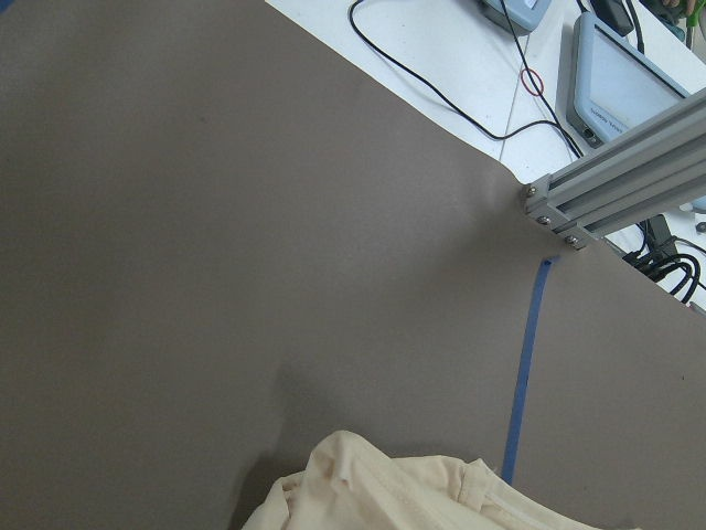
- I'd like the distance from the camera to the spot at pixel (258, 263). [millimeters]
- 302 millimeters.
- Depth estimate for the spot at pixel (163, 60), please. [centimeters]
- 31.2 centimeters.
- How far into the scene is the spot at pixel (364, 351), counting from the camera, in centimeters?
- 31.7 centimeters.
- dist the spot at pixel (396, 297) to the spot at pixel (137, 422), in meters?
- 0.172 meters.
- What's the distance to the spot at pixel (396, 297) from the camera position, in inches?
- 13.4 inches.
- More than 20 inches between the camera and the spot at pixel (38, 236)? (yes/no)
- No.
